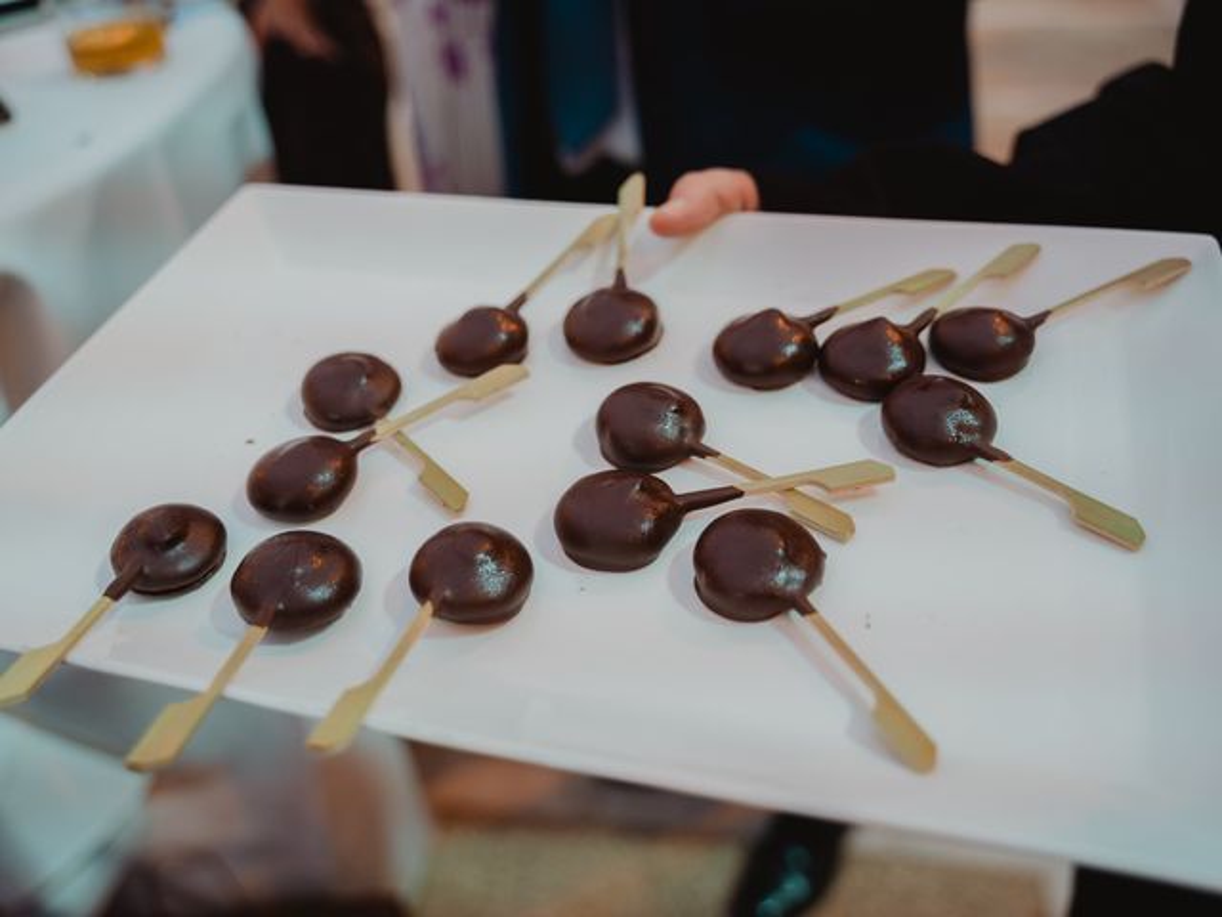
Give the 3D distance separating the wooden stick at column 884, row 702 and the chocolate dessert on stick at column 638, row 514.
About 10.4 centimetres.
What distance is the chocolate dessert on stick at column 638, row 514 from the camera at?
50.1 centimetres, roughly.
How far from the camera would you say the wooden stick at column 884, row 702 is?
Depth: 45.1 centimetres.
